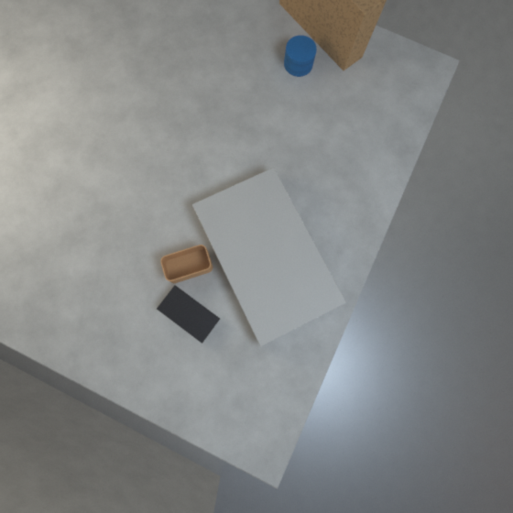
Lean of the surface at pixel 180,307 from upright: 90°
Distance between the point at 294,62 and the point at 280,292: 15.4 inches
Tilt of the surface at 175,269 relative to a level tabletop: 0°
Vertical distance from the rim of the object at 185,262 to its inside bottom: 1.1 inches
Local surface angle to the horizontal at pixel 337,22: 90°
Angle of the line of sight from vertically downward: 11°
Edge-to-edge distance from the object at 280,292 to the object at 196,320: 1.4 inches
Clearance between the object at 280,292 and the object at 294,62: 7.6 inches
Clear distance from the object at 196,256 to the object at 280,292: 0.4 inches
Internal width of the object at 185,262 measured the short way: 1.5 inches
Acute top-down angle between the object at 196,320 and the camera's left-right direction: 36°
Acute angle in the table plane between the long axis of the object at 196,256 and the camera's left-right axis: 18°
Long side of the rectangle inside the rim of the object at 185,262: 2.7 inches
